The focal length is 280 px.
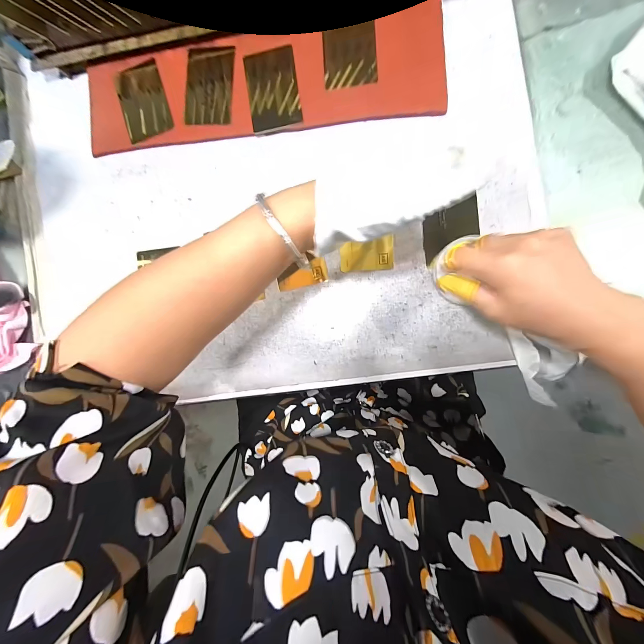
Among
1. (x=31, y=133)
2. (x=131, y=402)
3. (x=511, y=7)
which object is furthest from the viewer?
(x=31, y=133)

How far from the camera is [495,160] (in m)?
0.274

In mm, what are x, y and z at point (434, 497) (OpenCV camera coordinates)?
(63, 98, 159)

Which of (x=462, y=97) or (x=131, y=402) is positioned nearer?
(x=131, y=402)

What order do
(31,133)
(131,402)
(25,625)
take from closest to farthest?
(25,625), (131,402), (31,133)

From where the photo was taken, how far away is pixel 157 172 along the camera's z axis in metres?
0.319

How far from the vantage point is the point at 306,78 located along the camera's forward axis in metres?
0.288

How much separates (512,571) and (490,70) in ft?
1.308

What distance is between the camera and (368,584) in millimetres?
117

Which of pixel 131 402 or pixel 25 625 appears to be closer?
pixel 25 625

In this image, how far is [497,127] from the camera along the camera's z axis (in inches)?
10.86

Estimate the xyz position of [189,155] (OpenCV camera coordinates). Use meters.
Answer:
(-0.147, -0.184, 0.313)

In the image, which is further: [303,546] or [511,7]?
[511,7]

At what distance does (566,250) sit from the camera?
0.640 feet

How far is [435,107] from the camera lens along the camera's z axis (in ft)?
0.923

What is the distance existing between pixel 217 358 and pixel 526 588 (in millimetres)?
280

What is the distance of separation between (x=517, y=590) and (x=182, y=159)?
425 mm

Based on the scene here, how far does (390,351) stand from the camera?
28.4cm

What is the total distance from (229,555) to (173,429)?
97 mm

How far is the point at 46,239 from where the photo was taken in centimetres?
32.8

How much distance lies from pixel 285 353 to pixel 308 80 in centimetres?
28.0

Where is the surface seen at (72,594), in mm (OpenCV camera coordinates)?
(-99, 108, 112)

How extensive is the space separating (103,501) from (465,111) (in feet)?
1.347
